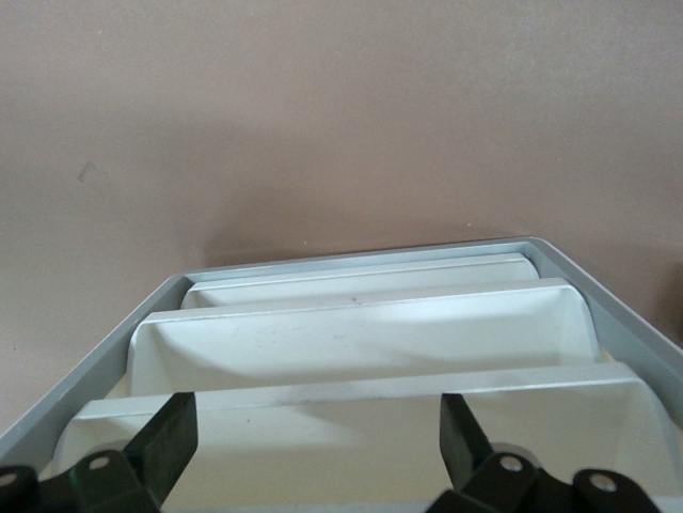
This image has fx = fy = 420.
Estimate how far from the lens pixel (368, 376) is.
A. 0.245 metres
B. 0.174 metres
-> A
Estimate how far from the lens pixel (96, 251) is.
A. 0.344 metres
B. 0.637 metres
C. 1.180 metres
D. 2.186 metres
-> A
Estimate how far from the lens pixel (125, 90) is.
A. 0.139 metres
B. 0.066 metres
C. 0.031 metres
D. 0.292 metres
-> D
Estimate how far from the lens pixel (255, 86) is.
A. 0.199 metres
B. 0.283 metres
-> B
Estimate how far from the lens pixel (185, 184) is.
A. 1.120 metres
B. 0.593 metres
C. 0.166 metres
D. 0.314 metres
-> D
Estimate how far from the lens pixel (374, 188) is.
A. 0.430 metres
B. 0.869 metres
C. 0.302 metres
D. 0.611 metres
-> C
